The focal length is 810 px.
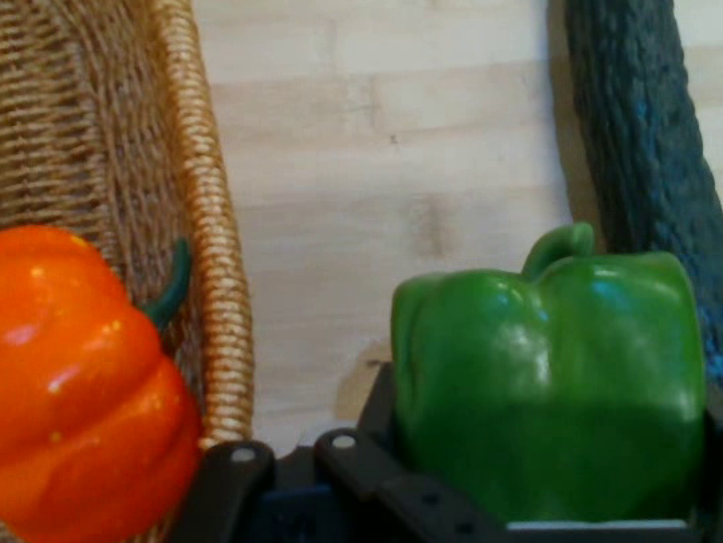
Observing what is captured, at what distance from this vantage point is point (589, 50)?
0.273 meters

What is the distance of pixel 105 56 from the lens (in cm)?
28.3

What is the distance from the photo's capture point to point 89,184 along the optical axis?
0.273 metres

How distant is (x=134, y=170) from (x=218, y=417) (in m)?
0.117

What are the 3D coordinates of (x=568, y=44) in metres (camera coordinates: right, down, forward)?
(0.073, -0.080, 0.286)

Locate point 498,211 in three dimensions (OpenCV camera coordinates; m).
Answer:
(0.047, -0.021, 0.275)

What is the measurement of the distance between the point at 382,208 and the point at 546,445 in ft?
0.481

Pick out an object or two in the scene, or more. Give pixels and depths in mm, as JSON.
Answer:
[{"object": "cucumber", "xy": [660, 160], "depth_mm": 254}, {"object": "orange pepper", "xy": [60, 381], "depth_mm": 176}, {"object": "green pepper", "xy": [550, 381], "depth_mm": 143}]

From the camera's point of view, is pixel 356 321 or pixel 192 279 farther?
pixel 356 321

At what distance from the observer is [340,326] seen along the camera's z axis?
265 millimetres

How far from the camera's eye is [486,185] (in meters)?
0.277

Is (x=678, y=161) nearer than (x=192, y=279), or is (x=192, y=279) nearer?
(x=192, y=279)

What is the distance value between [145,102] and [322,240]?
0.074m

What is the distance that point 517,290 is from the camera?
14.9 centimetres

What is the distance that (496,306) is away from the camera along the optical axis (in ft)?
0.477

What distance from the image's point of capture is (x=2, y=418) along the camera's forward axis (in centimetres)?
17.3

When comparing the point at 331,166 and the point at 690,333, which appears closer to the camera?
the point at 690,333

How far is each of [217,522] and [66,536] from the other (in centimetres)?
9.3
